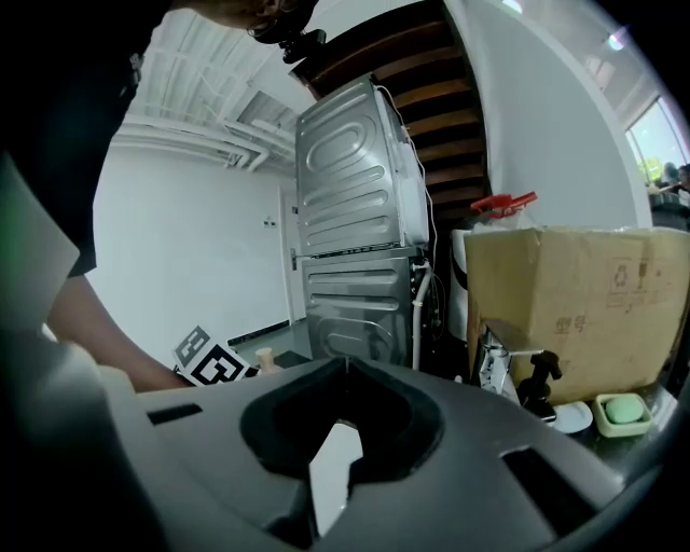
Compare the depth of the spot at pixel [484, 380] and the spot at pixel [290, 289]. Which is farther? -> The spot at pixel [290, 289].
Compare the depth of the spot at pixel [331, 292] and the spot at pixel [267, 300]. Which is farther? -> The spot at pixel [267, 300].
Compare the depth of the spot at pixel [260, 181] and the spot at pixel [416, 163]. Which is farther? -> The spot at pixel [260, 181].
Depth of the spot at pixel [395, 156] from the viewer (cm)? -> Around 49.8 centimeters.
